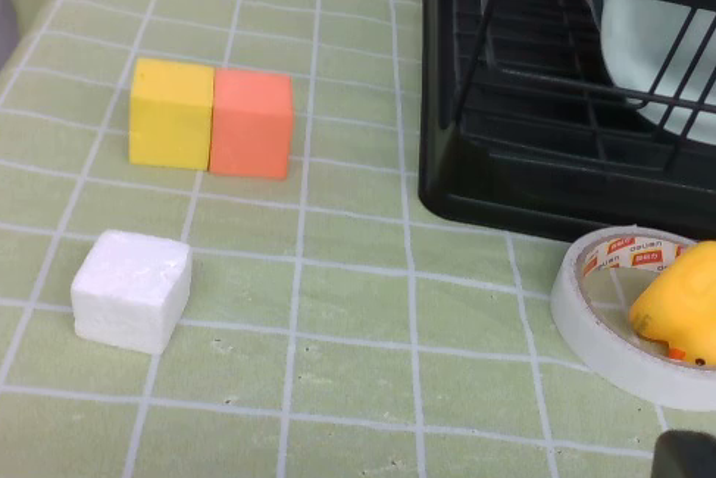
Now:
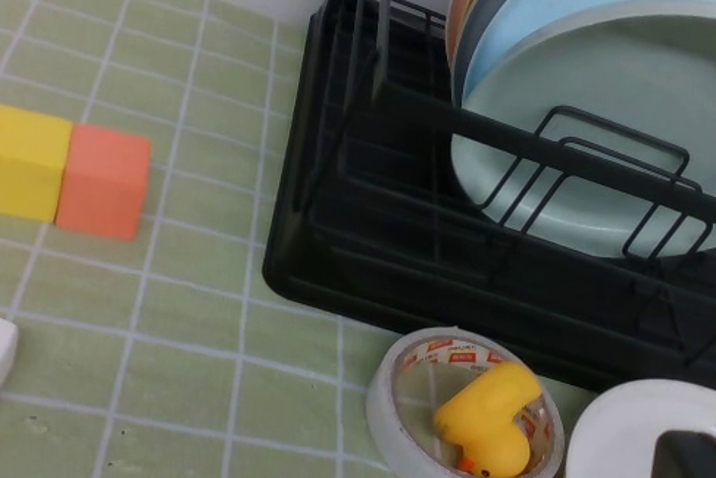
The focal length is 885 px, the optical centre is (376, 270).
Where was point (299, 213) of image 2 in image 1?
[448, 128]
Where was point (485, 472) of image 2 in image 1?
[700, 361]
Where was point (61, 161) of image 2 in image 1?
[208, 101]
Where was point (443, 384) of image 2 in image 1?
[630, 287]
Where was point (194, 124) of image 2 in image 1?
[327, 74]
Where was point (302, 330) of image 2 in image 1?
[469, 246]
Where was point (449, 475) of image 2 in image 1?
[660, 364]
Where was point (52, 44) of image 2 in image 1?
[180, 21]
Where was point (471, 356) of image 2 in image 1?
[657, 255]
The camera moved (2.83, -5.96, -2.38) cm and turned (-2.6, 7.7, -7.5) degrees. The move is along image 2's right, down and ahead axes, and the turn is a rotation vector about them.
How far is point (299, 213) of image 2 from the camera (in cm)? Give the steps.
Same point in image 1: (448, 128)
Lens distortion: small
With the camera's turn undone = (448, 128) rotated by (2.6, -7.7, 7.5) degrees = (350, 90)
Parallax in y = 90 − 213 = -123 px
Pixels from centre = 90 − 270 = -180 px
Depth = (focal length × move down − pixels from centre × move ahead) ÷ parallax = (885 × (-5.96) − (-180) × (-2.38)) ÷ (-123) = (-5274.6 − 428.4) ÷ (-123) = -5703 ÷ (-123) = 46.4 cm
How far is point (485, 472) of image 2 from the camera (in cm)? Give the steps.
Same point in image 1: (700, 361)
Lens distortion: small
With the camera's turn undone = (700, 361) rotated by (2.6, -7.7, 7.5) degrees = (559, 350)
Parallax in y = 350 − 472 = -122 px
Pixels from centre = 350 − 270 = 80 px
Depth = (focal length × move down − pixels from centre × move ahead) ÷ parallax = (885 × (-5.96) − 80 × (-2.38)) ÷ (-122) = (-5274.6 − (-190.4)) ÷ (-122) = -5084.2 ÷ (-122) = 41.7 cm
